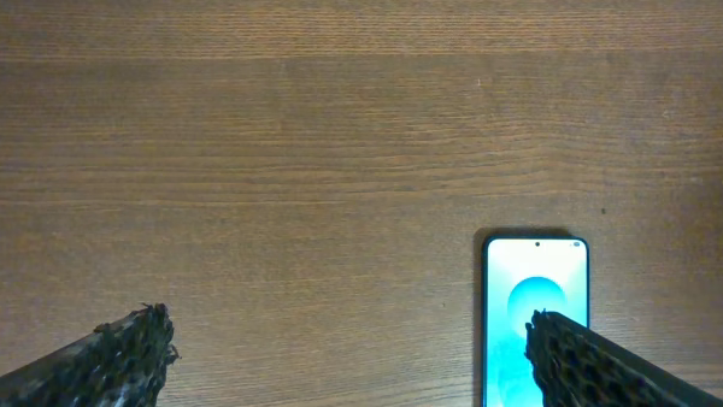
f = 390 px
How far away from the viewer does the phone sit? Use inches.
10.9 inches.

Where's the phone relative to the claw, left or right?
Right.

